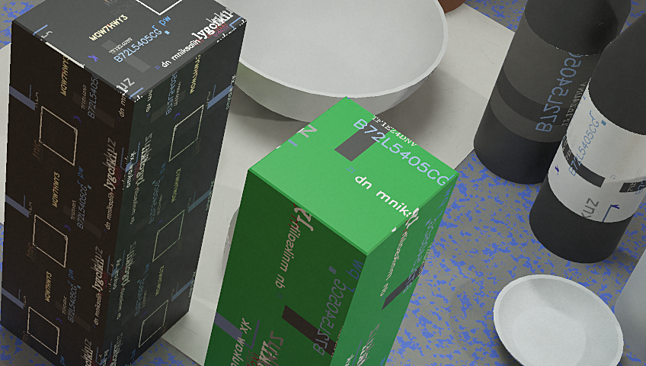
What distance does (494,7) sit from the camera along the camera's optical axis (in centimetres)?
101.8

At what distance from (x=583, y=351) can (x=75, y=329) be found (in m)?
0.30

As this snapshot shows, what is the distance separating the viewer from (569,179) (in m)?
0.81

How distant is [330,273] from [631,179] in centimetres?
28.3

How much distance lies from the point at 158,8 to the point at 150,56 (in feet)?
0.11

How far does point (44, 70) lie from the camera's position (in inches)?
22.80

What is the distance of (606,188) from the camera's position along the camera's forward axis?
2.625 feet

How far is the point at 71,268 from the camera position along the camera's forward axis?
65.3 cm

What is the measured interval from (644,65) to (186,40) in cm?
28.7

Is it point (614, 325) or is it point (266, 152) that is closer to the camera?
point (614, 325)

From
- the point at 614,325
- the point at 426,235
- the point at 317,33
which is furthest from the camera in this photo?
the point at 317,33

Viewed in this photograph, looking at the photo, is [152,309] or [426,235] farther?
[152,309]

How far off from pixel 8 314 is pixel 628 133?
0.36 metres

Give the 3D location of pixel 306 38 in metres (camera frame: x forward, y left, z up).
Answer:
(0.938, 0.012, 0.102)

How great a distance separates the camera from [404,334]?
0.78 m

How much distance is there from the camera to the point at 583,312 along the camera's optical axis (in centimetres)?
80.9

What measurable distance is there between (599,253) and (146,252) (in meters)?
0.32

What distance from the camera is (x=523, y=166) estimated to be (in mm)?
874

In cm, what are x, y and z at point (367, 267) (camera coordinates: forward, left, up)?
(57.0, -1.9, -3.6)

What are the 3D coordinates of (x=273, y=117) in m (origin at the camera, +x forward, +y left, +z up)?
(0.883, 0.033, 0.043)

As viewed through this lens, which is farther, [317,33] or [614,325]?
[317,33]

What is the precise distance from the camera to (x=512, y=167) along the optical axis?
2.877 feet

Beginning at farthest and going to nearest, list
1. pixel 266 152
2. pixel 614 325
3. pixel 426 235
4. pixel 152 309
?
pixel 266 152, pixel 614 325, pixel 152 309, pixel 426 235
